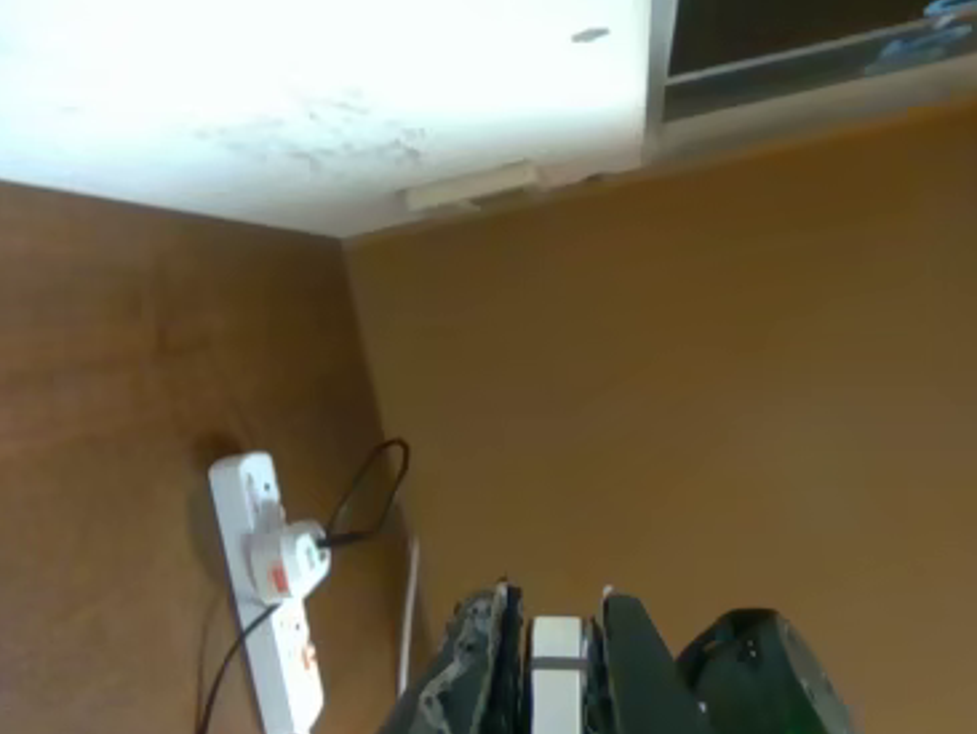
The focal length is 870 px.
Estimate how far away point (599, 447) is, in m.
0.99
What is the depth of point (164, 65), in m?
0.36
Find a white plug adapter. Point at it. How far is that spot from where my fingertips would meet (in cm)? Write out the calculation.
Where the fingertips would meet: at (559, 639), depth ≈ 9.5 cm
White plug adapter: at (260, 532), depth ≈ 62.7 cm
Forward = object depth − fingertip depth = 62.7 − 9.5 = 53.2 cm
Right of the fingertips ≈ -22.2 cm
Down from the fingertips ≈ 11.1 cm
Distance = √(forward² + right² + down²) = √(53.2² + (-22.2)² + 11.1²) = 58.7 cm
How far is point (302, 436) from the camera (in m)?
0.80
